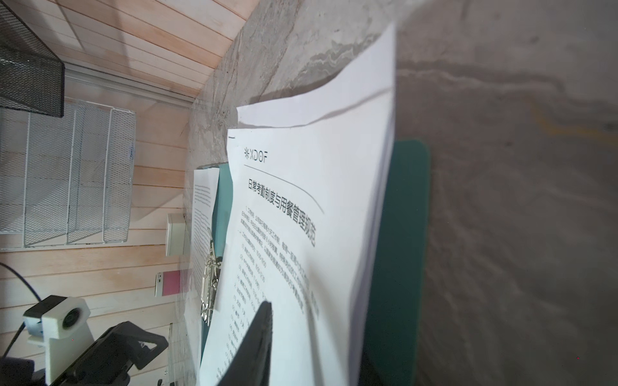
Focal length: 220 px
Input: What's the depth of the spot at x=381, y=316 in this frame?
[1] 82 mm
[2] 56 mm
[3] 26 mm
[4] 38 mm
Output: 1
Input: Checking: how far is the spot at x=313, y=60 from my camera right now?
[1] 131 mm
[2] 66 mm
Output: 1
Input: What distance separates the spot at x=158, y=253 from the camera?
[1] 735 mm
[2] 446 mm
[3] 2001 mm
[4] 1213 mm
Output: 1
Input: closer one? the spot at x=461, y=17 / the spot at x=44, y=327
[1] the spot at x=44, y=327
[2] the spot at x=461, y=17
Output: 2
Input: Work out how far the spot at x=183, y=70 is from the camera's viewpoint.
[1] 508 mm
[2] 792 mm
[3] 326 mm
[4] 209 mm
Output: 1
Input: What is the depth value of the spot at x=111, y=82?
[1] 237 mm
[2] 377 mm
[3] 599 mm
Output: 3
